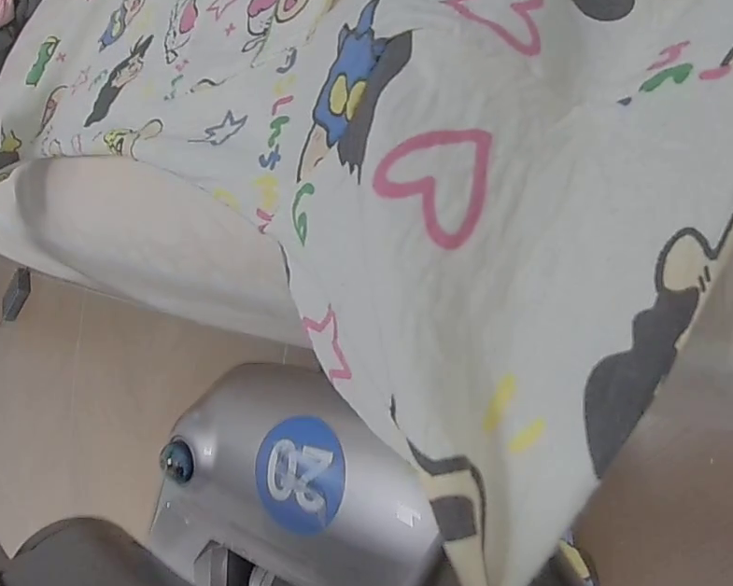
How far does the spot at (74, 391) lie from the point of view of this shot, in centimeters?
Its depth is about 124.4 cm.
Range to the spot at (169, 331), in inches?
That's 39.5 in.
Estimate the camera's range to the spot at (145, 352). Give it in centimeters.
It's 104.5 cm away.
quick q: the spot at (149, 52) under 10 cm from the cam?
No
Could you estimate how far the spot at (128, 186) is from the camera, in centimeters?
27.5 cm from the camera.
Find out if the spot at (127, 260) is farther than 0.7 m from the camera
No
